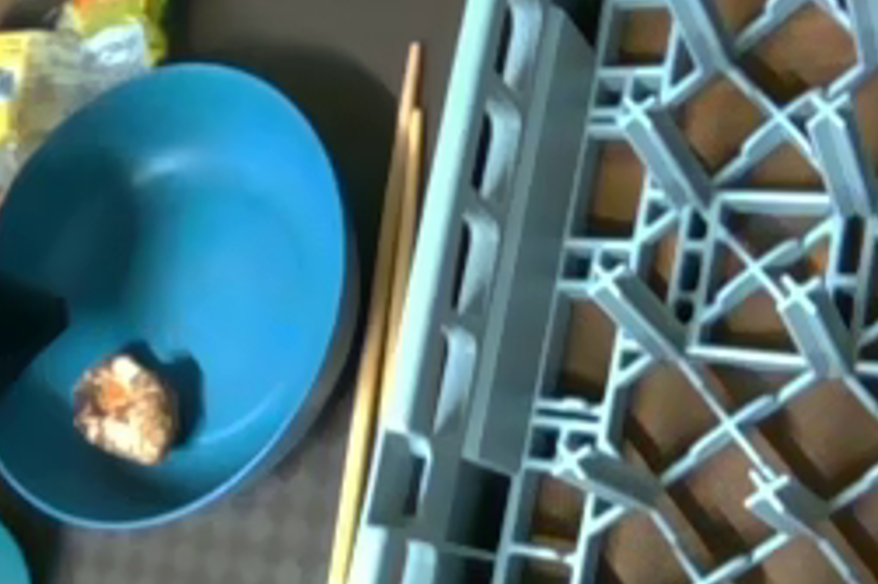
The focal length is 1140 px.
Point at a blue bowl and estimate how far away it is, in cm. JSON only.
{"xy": [169, 222], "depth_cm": 53.5}
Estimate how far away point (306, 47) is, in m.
0.520
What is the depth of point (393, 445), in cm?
35.1
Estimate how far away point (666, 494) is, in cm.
38.9
